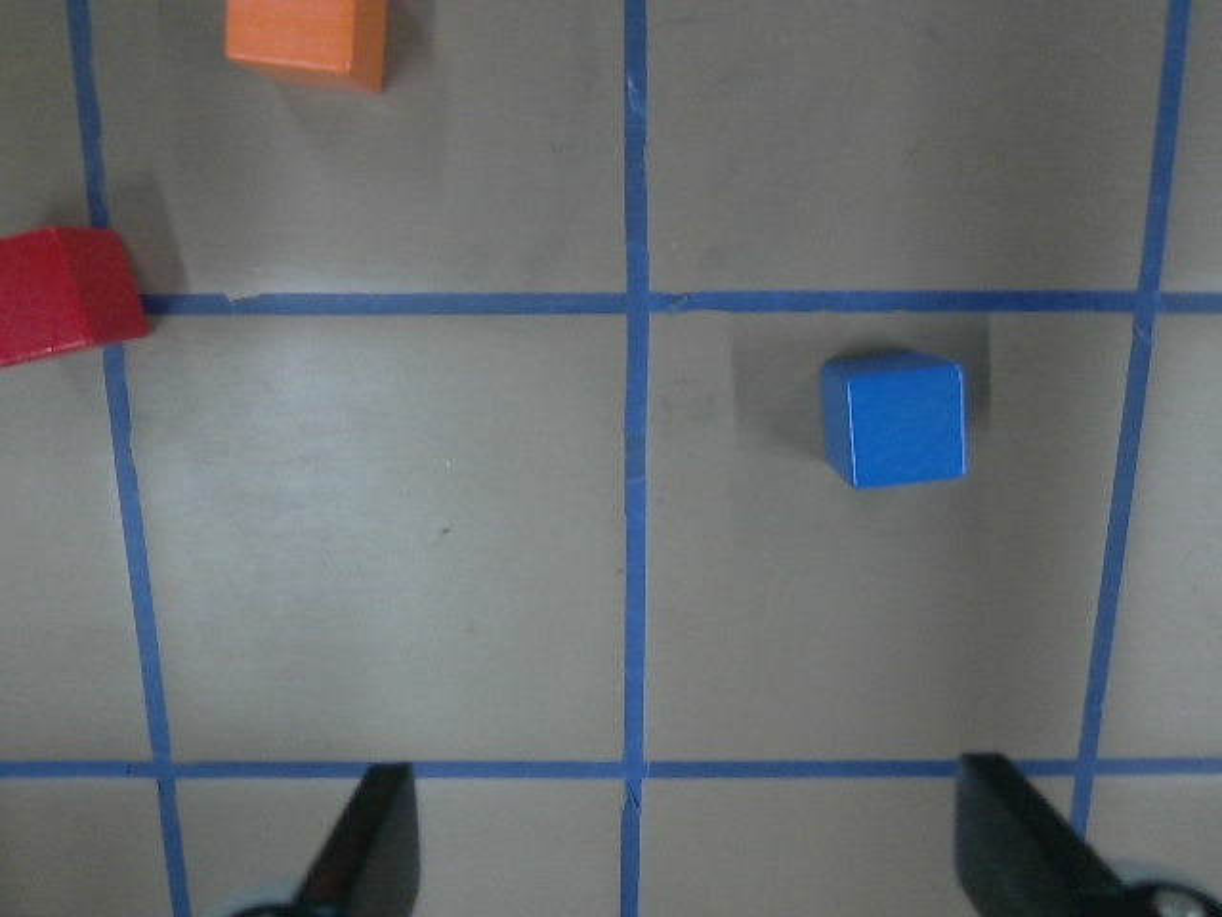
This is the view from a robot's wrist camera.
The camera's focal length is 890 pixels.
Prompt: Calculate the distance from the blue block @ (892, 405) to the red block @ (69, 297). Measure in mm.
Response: 342 mm

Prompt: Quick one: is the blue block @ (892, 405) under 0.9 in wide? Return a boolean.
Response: false

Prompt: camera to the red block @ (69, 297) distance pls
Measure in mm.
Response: 361 mm

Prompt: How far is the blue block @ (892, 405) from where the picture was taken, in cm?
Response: 37.2 cm

